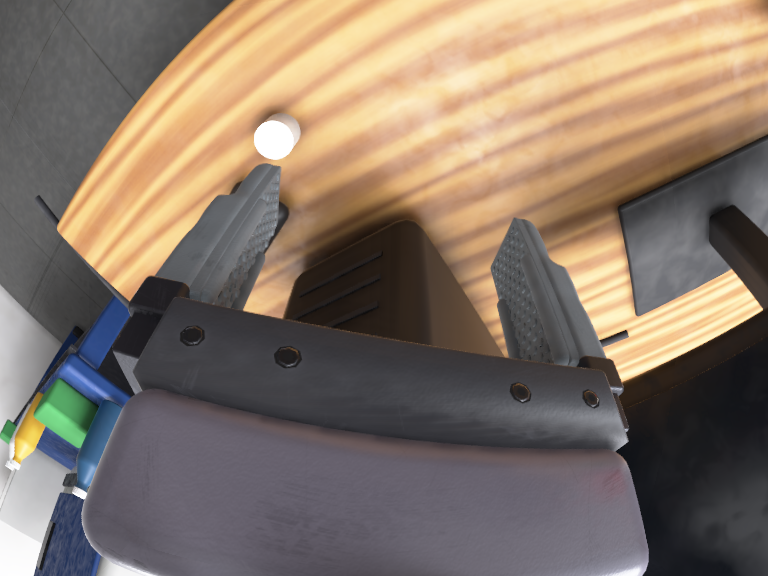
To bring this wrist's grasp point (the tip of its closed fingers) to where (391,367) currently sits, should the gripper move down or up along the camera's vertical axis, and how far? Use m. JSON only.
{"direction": "down", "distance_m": 0.042}

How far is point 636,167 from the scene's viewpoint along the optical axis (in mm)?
387

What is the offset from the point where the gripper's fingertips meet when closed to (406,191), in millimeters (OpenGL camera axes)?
(23, 86, -284)

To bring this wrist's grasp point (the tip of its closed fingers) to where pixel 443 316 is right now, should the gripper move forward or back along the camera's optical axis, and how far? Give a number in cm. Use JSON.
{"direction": "forward", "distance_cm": 21.5}

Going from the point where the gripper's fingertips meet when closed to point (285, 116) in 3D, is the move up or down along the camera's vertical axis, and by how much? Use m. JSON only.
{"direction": "up", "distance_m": 0.157}

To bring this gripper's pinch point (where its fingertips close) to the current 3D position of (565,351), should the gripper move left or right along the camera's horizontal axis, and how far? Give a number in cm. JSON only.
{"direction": "right", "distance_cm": 4.5}

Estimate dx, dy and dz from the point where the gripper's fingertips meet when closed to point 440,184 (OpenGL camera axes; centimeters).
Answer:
(6.2, 9.3, -27.6)

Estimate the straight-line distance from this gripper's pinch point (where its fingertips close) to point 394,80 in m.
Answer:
0.27

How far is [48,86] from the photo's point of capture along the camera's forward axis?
3.037ft

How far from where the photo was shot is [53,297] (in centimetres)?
171.9

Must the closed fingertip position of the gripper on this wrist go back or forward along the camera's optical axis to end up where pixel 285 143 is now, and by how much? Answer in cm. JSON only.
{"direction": "forward", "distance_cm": 21.3}

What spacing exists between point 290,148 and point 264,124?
3.9cm

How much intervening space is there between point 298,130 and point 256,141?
0.05 metres

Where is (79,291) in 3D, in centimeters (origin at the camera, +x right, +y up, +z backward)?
(-175.8, -2.0, -167.0)

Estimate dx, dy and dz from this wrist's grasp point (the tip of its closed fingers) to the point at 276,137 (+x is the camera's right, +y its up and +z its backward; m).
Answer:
(-0.116, 0.128, -0.208)

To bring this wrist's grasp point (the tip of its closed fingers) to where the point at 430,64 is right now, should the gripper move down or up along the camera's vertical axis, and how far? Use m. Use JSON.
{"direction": "up", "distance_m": 0.200}

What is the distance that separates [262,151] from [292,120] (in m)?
0.05

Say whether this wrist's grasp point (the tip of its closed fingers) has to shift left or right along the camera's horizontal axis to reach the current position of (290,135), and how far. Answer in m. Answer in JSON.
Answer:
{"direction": "left", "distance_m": 0.101}

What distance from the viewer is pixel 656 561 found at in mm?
195

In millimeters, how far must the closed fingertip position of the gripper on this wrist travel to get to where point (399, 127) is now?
275
